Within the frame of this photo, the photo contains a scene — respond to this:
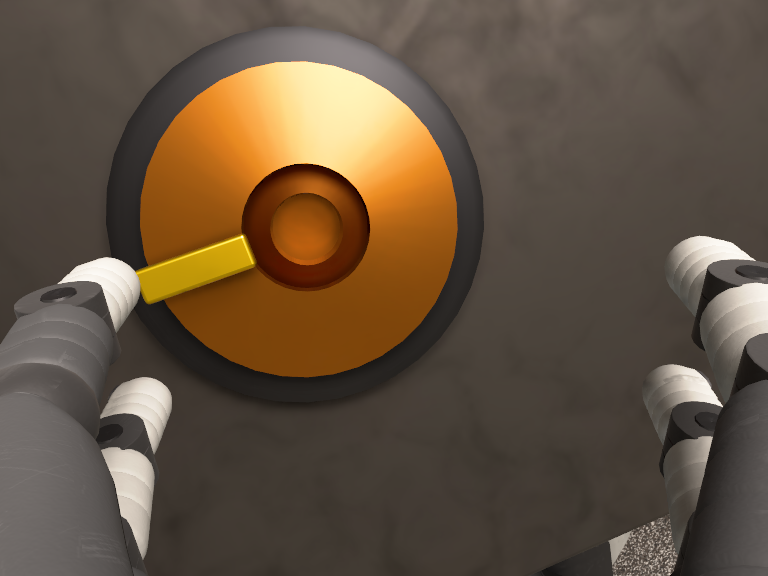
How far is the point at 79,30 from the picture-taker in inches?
14.02

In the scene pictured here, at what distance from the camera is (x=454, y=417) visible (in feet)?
1.49

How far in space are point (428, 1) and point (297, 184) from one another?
18.2 centimetres

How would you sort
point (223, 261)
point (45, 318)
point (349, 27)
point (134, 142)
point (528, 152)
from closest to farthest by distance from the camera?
point (45, 318) < point (223, 261) < point (134, 142) < point (349, 27) < point (528, 152)

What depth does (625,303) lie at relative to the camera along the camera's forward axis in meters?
0.46

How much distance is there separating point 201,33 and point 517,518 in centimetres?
49.7

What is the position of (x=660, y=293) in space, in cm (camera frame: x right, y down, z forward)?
(25.6, 0.5, 46.7)

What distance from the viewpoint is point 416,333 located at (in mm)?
415

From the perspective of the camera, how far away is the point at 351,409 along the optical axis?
0.44m

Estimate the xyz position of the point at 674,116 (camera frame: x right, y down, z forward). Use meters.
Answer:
(0.253, -0.150, 0.440)

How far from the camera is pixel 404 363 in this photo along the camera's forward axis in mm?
422

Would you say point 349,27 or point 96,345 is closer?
point 96,345

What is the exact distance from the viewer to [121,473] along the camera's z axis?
10.9cm

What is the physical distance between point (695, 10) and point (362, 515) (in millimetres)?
524

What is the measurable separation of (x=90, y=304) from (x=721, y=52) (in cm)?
52.8

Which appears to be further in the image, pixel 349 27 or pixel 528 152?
pixel 528 152

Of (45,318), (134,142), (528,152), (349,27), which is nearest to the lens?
(45,318)

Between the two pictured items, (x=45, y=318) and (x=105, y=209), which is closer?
(x=45, y=318)

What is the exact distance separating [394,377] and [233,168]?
0.22 metres

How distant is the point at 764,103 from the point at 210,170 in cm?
47.9

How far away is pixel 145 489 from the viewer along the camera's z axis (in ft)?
0.36

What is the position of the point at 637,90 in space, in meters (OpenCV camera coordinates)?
(0.216, -0.168, 0.430)

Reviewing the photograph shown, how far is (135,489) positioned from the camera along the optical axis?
0.354ft
